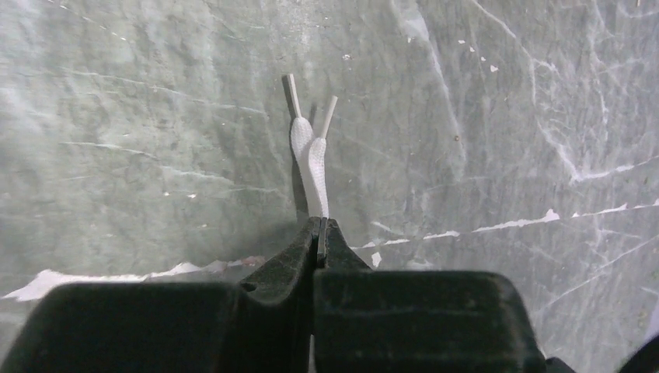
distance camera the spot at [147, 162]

Roughly 0.122m from the viewpoint.

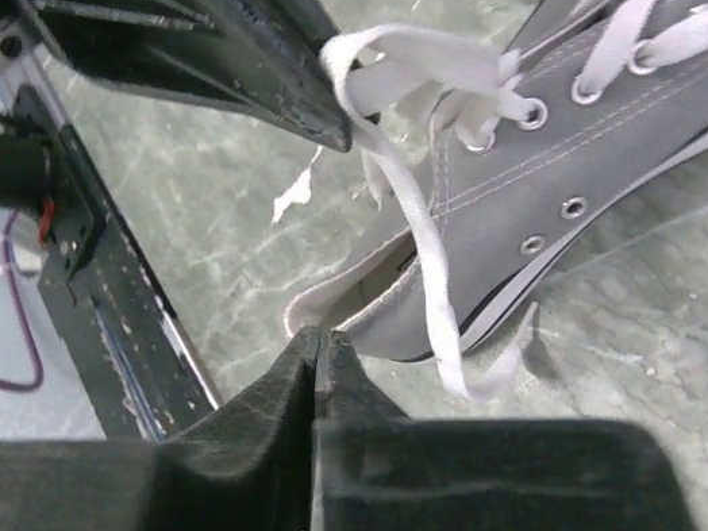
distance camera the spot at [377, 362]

Roughly 0.279m from the viewpoint.

